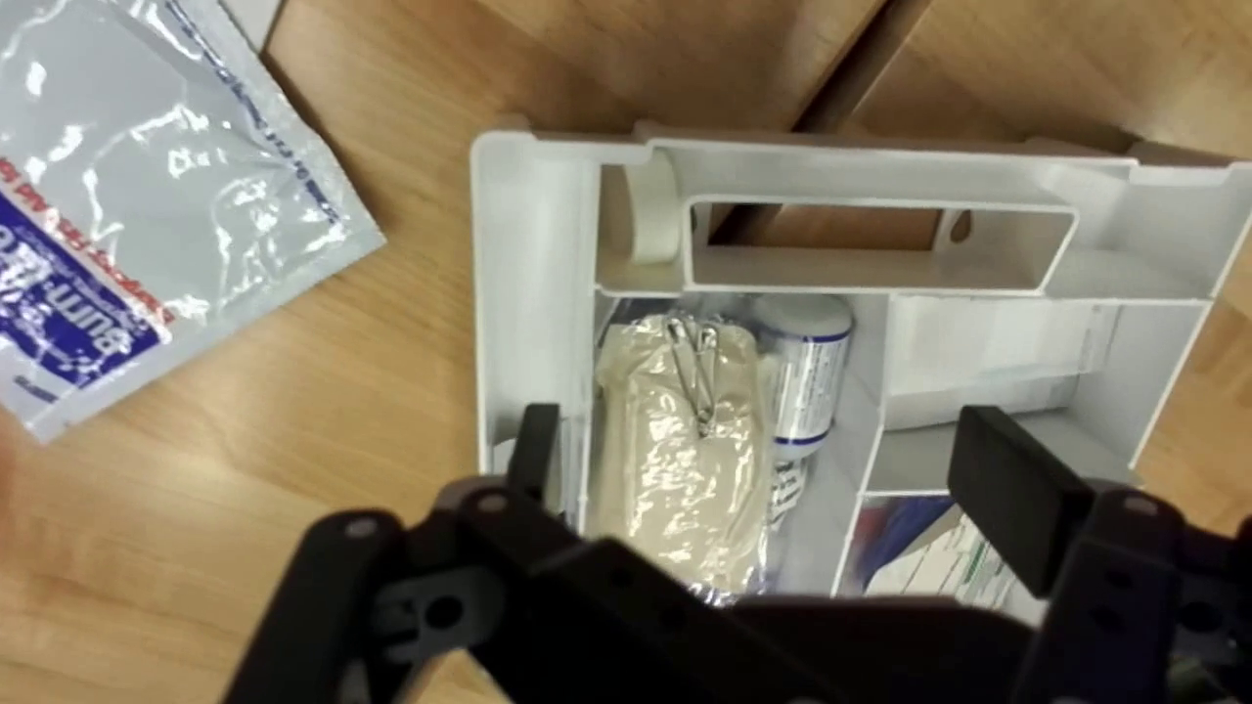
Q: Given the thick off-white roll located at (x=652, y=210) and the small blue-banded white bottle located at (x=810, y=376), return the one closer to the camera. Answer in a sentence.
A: Of the thick off-white roll located at (x=652, y=210) and the small blue-banded white bottle located at (x=810, y=376), the shallower in depth is the thick off-white roll.
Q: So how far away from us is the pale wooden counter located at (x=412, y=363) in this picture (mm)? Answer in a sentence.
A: From where the picture was taken, the pale wooden counter located at (x=412, y=363) is about 251 mm away.
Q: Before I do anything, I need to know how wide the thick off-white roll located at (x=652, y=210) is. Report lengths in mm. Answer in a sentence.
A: The physical width of the thick off-white roll located at (x=652, y=210) comes out to 14 mm.
